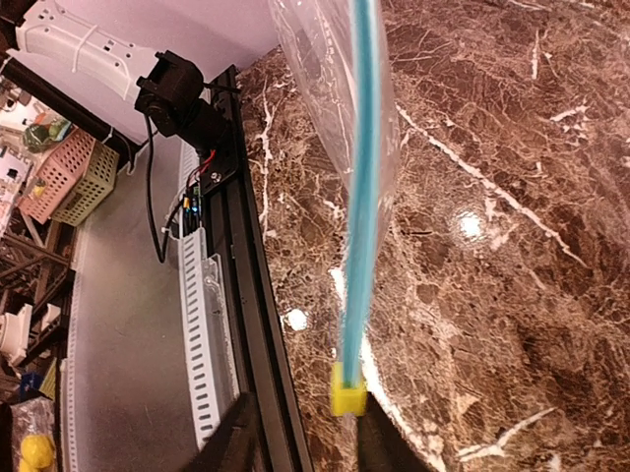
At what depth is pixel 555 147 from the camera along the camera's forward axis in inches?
8.46

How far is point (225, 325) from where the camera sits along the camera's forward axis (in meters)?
0.323

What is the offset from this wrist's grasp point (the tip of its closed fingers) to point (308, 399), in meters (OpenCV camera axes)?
(0.002, 0.078, 0.155)

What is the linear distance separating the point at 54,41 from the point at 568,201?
541mm

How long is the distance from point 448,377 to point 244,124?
0.409m

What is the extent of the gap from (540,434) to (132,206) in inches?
25.41

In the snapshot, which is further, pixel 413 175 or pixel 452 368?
pixel 413 175

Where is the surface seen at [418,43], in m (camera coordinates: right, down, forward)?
(0.136, -0.232, 0.344)

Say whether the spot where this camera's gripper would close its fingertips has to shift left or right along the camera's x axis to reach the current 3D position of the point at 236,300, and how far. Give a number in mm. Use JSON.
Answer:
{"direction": "left", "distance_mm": 70}

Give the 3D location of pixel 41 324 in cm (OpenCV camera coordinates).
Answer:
(-68.8, 23.0, 67.3)

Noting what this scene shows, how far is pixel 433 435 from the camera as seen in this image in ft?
0.621

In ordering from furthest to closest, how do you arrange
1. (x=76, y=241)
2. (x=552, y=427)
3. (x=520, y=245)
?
(x=76, y=241)
(x=520, y=245)
(x=552, y=427)

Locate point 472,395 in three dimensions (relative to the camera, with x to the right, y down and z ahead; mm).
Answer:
(110, 105, 187)

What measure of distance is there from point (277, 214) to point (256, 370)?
0.157 metres

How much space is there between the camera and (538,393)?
16.3 cm

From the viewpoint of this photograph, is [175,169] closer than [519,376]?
No

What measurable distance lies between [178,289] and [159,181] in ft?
0.779

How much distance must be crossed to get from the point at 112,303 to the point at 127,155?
35.2cm

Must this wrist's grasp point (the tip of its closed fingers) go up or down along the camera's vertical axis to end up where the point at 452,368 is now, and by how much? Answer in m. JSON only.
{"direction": "down", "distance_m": 0.037}

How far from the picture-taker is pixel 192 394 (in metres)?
0.312

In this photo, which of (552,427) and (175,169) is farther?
(175,169)

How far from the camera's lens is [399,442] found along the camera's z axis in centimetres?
6.5

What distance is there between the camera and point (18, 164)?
9.329ft

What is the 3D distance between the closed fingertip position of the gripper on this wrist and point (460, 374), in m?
0.152

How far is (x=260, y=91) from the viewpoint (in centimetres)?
47.9

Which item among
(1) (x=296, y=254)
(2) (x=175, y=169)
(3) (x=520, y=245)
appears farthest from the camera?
(2) (x=175, y=169)

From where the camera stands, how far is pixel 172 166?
1.740 feet
